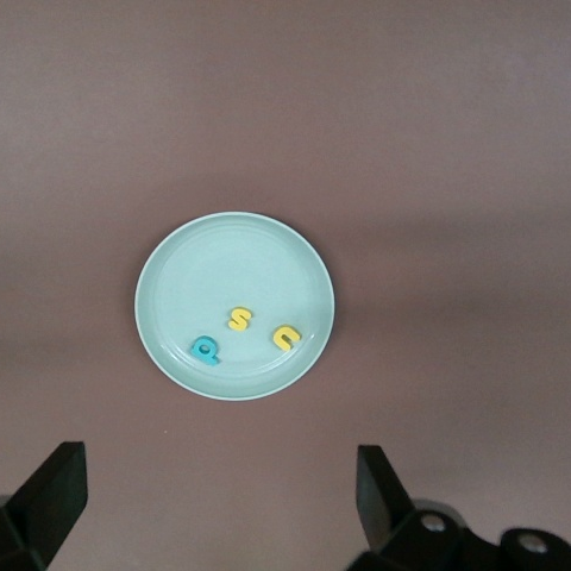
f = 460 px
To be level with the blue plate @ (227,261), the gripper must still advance 0.310 m.
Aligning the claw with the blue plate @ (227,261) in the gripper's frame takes 0.015 m left and 0.051 m up.
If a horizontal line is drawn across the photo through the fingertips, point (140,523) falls below it.
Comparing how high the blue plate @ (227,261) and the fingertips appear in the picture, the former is higher.
